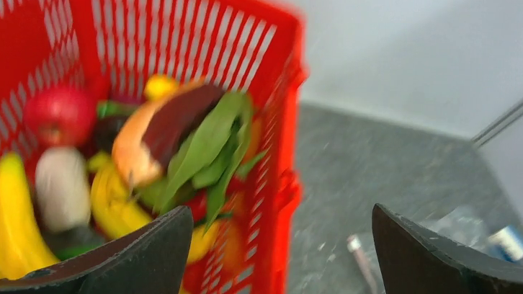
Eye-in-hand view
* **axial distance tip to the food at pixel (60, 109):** 212 mm
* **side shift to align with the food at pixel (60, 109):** 263 mm left
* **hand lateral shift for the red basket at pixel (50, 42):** 297 mm left
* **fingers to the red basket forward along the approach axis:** 303 mm
